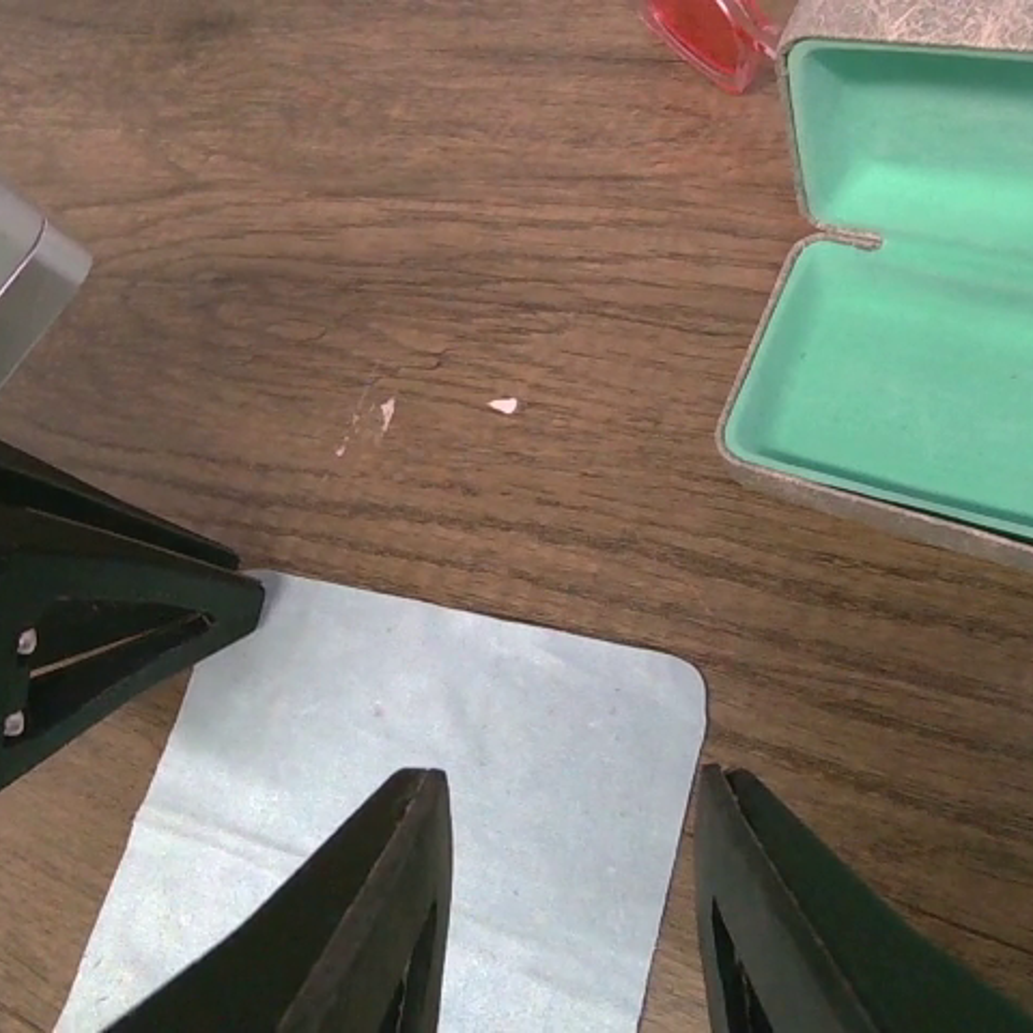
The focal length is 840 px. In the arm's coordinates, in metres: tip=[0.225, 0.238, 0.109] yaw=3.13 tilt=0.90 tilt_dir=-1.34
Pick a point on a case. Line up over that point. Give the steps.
Case: pixel (999, 360)
Spot straight below the gripper: (698, 857)
Gap right in the picture ≈ 0.079 m
Gap up in the picture ≈ 0.109 m
Picture right, in the arm's axes = (cos(yaw), sin(yaw)) = (cos(3.13), sin(3.13)) = (-1.000, 0.012)
Picture up, in the arm's axes = (-sin(yaw), cos(yaw)) = (-0.012, -1.000)
Move = gap right × picture right + gap up × picture up = 0.079 × (-1.000, 0.012) + 0.109 × (-0.012, -1.000) = (-0.080, -0.108) m
Target = tip + move = (0.225, 0.238) + (-0.080, -0.108) = (0.145, 0.130) m
Distance to move = √((-0.080)² + (-0.108)²) = 0.134 m
Already lined up (within 0.02 m)? 0.134 ≥ 0.02, so no
